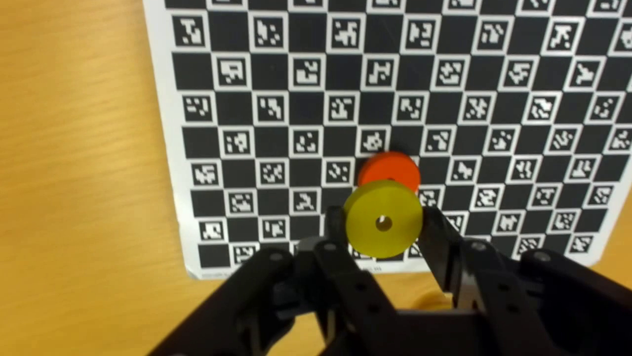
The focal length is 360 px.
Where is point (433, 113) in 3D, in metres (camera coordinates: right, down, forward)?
(0.068, -0.039, 0.211)

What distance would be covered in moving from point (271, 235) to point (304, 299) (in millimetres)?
121

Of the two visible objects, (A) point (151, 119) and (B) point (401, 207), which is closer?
(B) point (401, 207)

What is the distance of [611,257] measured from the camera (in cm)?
27.8

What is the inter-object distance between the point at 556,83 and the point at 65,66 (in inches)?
10.91

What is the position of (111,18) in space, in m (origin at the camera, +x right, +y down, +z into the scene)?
(-0.110, -0.087, 0.194)

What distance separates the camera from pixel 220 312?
9.3 centimetres

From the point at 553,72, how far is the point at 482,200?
85mm

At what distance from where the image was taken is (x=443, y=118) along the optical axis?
21.3 cm

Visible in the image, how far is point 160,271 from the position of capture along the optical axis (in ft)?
0.822

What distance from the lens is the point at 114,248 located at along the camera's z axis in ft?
0.793

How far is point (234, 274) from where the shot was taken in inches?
4.29

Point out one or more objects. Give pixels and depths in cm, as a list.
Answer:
- gripped block (383, 244): 16.2 cm

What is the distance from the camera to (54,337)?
0.863 feet

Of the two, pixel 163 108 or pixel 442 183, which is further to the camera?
pixel 442 183

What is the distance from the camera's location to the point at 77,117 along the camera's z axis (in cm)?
21.0

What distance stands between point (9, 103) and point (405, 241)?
229mm

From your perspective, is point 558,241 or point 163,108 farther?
point 558,241
